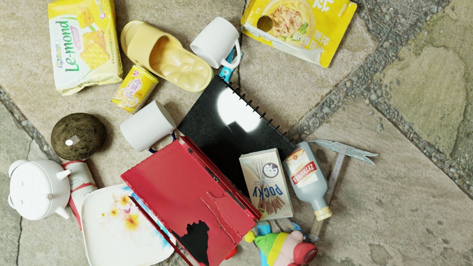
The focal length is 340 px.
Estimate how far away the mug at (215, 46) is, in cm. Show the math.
Edges: (200, 32), (238, 64)
True span ≈ 11.3 cm
Span in the image = √((238 − 200)² + (64 − 32)²) = 50 px
Depth = focal length × true span ÷ span in the image = 340 × 11.3 ÷ 50 = 76.8 cm
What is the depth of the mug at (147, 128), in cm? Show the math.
Edges: (127, 141), (168, 112)
True span ≈ 11.5 cm
Span in the image = √((168 − 127)² + (141 − 112)²) = 50 px
Depth = focal length × true span ÷ span in the image = 340 × 11.5 ÷ 50 = 78.2 cm
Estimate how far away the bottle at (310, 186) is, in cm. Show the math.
Edges: (296, 144), (331, 215)
True span ≈ 16.7 cm
Span in the image = √((331 − 296)² + (215 − 144)²) = 79 px
Depth = focal length × true span ÷ span in the image = 340 × 16.7 ÷ 79 = 71.9 cm
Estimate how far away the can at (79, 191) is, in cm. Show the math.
Edges: (68, 161), (81, 230)
True span ≈ 16.2 cm
Span in the image = √((81 − 68)² + (230 − 161)²) = 70 px
Depth = focal length × true span ÷ span in the image = 340 × 16.2 ÷ 70 = 78.7 cm
